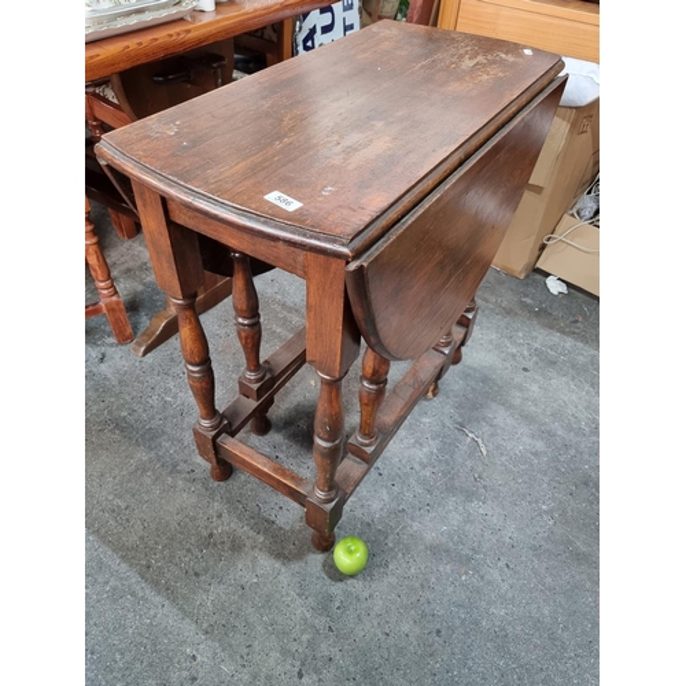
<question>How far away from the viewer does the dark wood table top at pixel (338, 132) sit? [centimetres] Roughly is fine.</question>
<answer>128 cm.</answer>
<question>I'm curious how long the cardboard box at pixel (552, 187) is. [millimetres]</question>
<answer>594 mm.</answer>
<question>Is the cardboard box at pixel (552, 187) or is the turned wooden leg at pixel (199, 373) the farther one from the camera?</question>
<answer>The cardboard box.</answer>
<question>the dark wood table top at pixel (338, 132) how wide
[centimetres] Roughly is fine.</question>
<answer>35 cm.</answer>
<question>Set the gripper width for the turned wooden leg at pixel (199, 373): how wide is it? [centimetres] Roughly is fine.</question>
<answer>5 cm.</answer>
